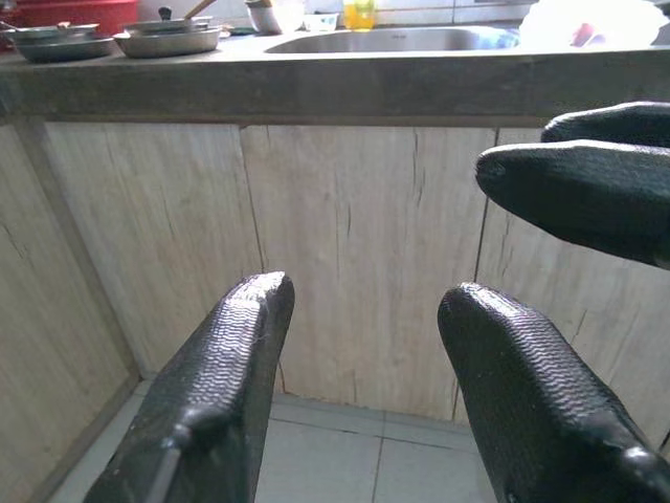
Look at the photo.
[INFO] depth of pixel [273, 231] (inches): 29.7
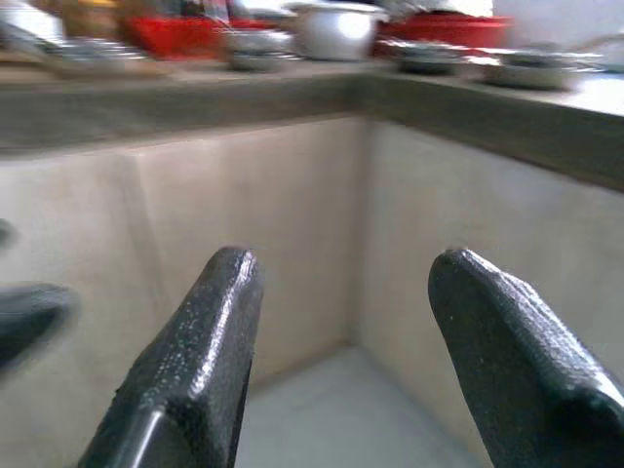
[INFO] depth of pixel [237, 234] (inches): 31.7
